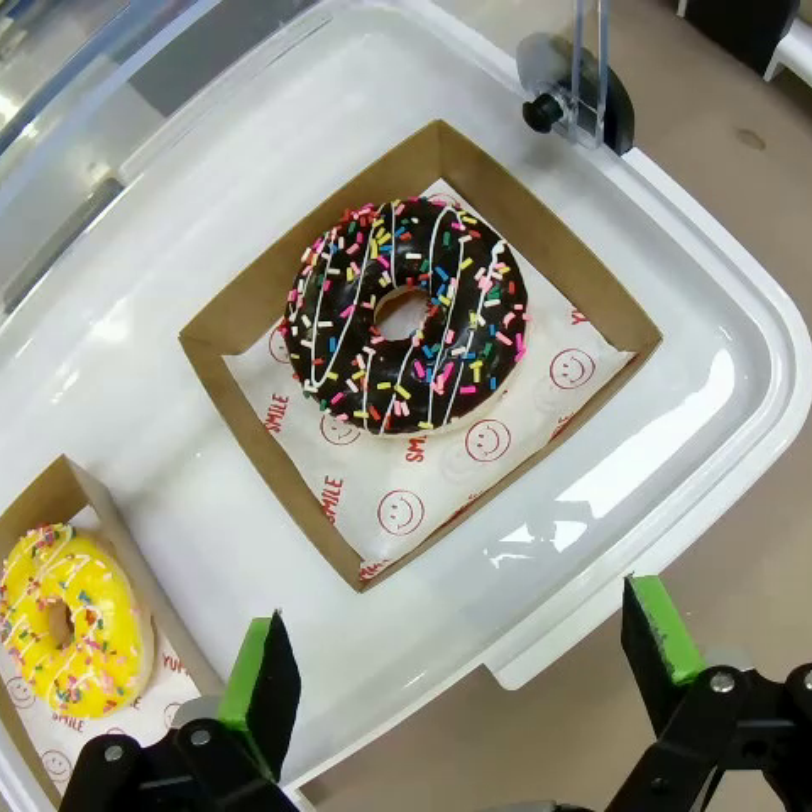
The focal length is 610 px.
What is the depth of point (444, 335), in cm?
20.9
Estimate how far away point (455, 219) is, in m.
0.218
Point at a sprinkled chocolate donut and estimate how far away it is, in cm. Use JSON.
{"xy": [411, 384], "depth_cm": 20.8}
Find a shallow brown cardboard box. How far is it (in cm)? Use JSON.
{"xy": [437, 151], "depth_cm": 24.0}
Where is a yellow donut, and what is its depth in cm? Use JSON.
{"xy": [76, 630], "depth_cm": 22.6}
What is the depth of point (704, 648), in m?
0.221
